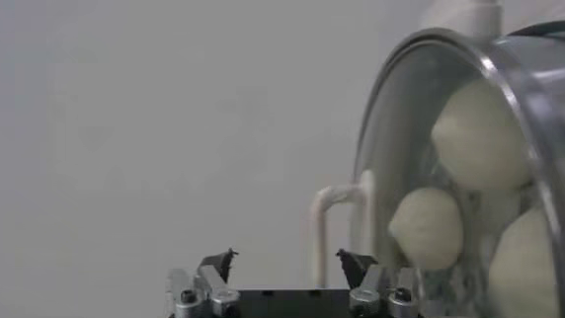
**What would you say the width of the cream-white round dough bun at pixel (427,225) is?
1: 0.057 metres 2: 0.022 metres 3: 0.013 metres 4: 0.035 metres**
1

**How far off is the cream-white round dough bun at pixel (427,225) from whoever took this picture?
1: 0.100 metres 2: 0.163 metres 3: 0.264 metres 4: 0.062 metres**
3

